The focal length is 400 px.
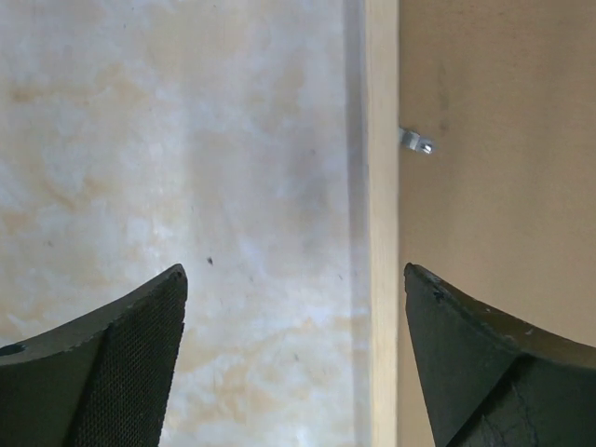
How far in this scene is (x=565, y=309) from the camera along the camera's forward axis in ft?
0.750

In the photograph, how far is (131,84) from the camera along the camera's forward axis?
0.680ft

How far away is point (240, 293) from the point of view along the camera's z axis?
0.236 metres

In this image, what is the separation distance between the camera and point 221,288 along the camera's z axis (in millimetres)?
235

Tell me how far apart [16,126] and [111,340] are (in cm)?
18.9

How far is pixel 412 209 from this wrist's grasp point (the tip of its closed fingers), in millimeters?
96

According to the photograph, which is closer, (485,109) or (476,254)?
(485,109)

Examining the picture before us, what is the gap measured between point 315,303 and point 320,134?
0.315 feet

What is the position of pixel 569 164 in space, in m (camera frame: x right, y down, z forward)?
(0.140, -0.030, 0.206)

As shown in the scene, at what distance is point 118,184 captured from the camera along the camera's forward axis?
22.2 centimetres

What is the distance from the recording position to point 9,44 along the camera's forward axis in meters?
0.204

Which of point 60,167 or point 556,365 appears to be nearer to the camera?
point 556,365

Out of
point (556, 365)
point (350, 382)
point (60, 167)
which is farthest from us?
point (350, 382)

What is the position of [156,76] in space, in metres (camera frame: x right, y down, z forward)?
(-0.073, -0.075, 0.206)

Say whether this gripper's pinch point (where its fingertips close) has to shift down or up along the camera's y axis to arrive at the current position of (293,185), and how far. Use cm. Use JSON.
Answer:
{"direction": "up", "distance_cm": 4.0}

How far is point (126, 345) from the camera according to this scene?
0.093 m

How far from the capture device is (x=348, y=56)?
19.9 cm

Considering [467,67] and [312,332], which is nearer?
[467,67]

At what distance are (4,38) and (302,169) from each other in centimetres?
16.7

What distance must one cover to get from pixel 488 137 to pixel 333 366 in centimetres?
15.7

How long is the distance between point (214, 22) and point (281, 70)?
4.0cm

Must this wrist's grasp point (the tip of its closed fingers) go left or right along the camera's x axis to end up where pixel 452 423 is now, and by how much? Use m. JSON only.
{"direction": "right", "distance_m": 0.040}

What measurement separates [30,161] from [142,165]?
64mm

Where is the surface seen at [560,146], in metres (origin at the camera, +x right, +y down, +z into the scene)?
(0.134, -0.039, 0.204)

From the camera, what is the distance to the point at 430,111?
0.666ft

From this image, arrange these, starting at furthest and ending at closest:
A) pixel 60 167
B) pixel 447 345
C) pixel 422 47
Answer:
pixel 60 167, pixel 422 47, pixel 447 345

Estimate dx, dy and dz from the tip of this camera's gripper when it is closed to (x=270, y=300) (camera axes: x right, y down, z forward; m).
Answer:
(-0.016, 0.026, 0.087)
